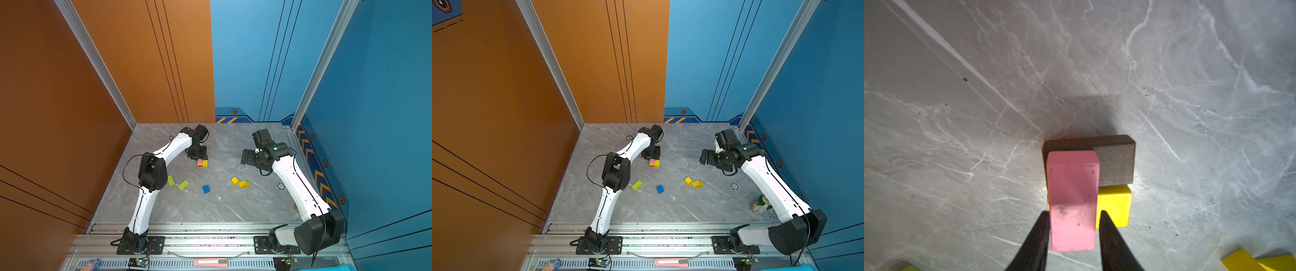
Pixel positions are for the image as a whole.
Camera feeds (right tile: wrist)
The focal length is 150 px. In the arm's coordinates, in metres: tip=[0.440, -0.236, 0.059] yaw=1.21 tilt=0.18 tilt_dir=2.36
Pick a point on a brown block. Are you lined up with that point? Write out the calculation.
Brown block: at (1116, 164)
Where the gripper would land: (1073, 220)
Error right in the picture ≈ 0.030 m
Error up in the picture ≈ 0.028 m
Picture right, in the arm's axes = (cos(yaw), sin(yaw)) = (cos(1.21), sin(1.21)) = (0.353, 0.936)
Picture up, in the arm's axes = (-sin(yaw), cos(yaw)) = (-0.936, 0.353)
Move = error right · picture right + error up · picture up = 0.030 · (0.353, 0.936) + 0.028 · (-0.936, 0.353) = (-0.016, 0.038) m
New position = tip + move = (0.440, -0.236) + (-0.016, 0.038) = (0.424, -0.198) m
Distance to move = √((-0.016)² + 0.038²) = 0.041 m
Lined up (within 0.02 m)? 0.041 ≥ 0.02, so no
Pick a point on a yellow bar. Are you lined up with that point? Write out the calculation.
Yellow bar: at (1115, 204)
Where the gripper would land: (1073, 220)
Error right in the picture ≈ 0.032 m
Error up in the picture ≈ -0.002 m
Picture right, in the arm's axes = (cos(yaw), sin(yaw)) = (cos(1.21), sin(1.21)) = (0.353, 0.936)
Picture up, in the arm's axes = (-sin(yaw), cos(yaw)) = (-0.936, 0.353)
Move = error right · picture right + error up · picture up = 0.032 · (0.353, 0.936) + (-0.002) · (-0.936, 0.353) = (0.013, 0.029) m
New position = tip + move = (0.440, -0.236) + (0.013, 0.029) = (0.453, -0.207) m
Distance to move = √(0.013² + 0.029²) = 0.032 m
Lined up (within 0.02 m)? 0.032 ≥ 0.02, so no
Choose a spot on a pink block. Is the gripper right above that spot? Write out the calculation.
Pink block: at (1073, 199)
Where the gripper would land: (1073, 220)
Error right in the picture ≈ 0.000 m
Error up in the picture ≈ 0.017 m
Picture right, in the arm's axes = (cos(yaw), sin(yaw)) = (cos(1.21), sin(1.21)) = (0.353, 0.936)
Picture up, in the arm's axes = (-sin(yaw), cos(yaw)) = (-0.936, 0.353)
Move = error right · picture right + error up · picture up = 0.000 · (0.353, 0.936) + 0.017 · (-0.936, 0.353) = (-0.016, 0.006) m
New position = tip + move = (0.440, -0.236) + (-0.016, 0.006) = (0.424, -0.230) m
Distance to move = √((-0.016)² + 0.006²) = 0.017 m
Lined up (within 0.02 m)? 0.017 < 0.02, so yes
